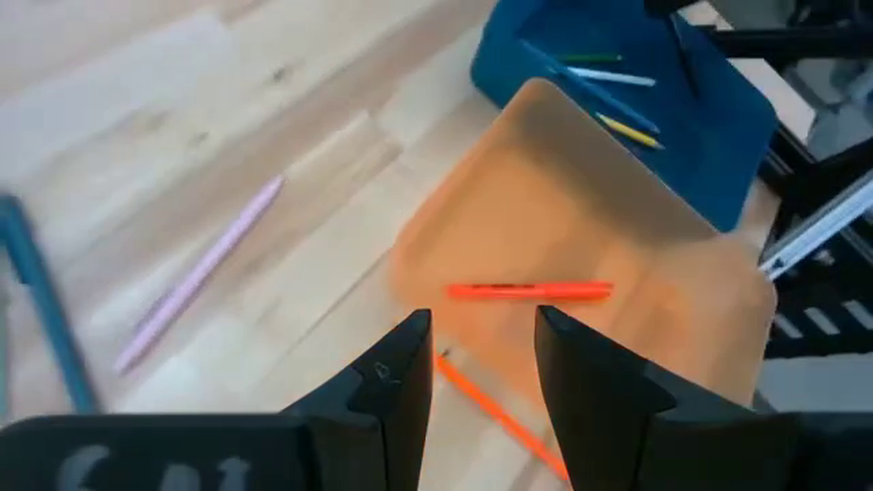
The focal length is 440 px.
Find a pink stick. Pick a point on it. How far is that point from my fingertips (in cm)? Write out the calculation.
Where the fingertips would meet: at (481, 326), depth ≈ 11.0 cm
Pink stick: at (198, 274), depth ≈ 25.8 cm
Forward = object depth − fingertip depth = 25.8 − 11.0 = 14.8 cm
Right of the fingertips ≈ -15.3 cm
Down from the fingertips ≈ -0.4 cm
Straight-line distance = √(forward² + right² + down²) = √(14.8² + (-15.3)² + (-0.4)²) = 21.3 cm
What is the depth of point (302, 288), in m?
0.28
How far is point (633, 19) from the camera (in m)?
0.44
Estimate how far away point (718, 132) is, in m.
0.46
